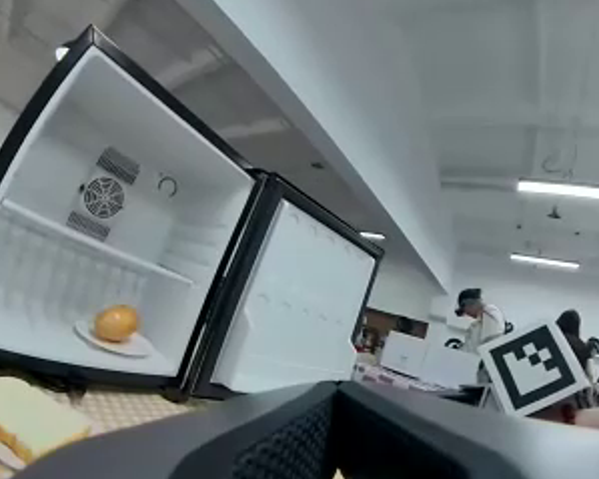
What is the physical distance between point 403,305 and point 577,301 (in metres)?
3.468

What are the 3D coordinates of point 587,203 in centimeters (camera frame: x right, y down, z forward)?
(410.4, -52.6, 317.3)

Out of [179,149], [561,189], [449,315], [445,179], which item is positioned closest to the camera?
[179,149]

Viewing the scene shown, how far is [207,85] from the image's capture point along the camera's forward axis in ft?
13.390

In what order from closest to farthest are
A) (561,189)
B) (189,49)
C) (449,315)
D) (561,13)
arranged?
(561,13), (561,189), (189,49), (449,315)

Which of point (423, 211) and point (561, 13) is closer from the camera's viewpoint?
point (561, 13)

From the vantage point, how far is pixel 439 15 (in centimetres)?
216.3

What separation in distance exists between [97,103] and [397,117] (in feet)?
9.725

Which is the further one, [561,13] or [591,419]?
[561,13]

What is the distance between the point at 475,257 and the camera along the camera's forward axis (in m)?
5.631

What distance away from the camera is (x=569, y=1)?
1419 mm

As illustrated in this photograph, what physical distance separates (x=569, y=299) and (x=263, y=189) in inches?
254.46

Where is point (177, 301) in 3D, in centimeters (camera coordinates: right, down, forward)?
(-24.7, 12.4, 59.3)

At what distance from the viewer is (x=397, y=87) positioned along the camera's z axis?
2781 mm

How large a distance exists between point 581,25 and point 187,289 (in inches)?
128.79

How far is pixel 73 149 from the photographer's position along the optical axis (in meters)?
0.507

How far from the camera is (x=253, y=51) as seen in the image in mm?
1473

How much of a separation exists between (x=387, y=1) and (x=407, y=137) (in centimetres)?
143.5

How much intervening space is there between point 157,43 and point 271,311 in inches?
169.93

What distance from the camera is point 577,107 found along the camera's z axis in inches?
86.81

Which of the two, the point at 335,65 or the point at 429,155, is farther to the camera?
the point at 429,155

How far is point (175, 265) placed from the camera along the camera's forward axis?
0.638 metres

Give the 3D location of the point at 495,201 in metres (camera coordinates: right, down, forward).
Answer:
(3.095, -0.614, 4.158)
